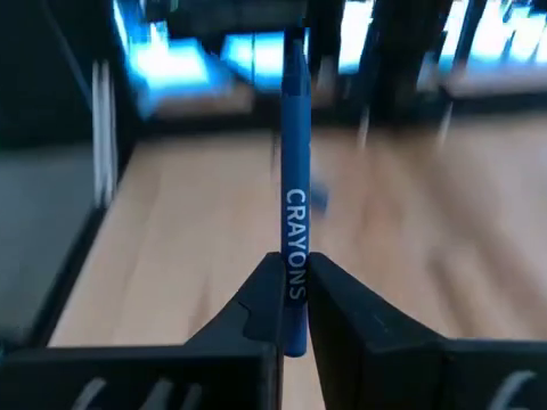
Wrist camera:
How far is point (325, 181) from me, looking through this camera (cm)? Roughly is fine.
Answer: About 41 centimeters.
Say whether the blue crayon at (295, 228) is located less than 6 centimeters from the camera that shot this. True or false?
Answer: False.
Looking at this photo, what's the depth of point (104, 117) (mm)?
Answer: About 426 millimeters.
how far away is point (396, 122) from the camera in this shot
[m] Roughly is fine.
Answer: About 0.49 meters.
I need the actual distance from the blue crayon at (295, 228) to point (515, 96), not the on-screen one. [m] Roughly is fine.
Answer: About 0.54 meters.
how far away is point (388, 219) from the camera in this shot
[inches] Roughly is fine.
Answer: About 14 inches.
